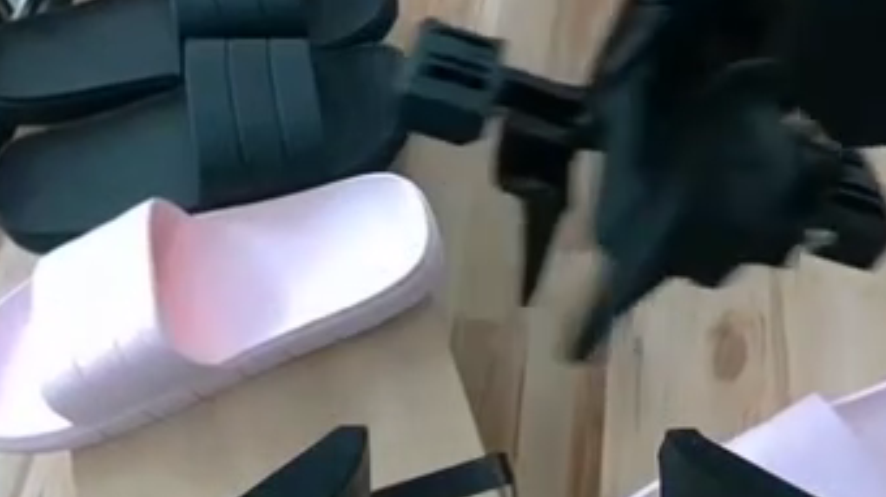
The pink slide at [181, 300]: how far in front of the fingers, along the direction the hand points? 29.5 cm
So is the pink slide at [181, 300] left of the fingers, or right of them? Left
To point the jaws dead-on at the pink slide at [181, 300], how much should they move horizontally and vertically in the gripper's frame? 14.3 cm left, 7.4 cm down
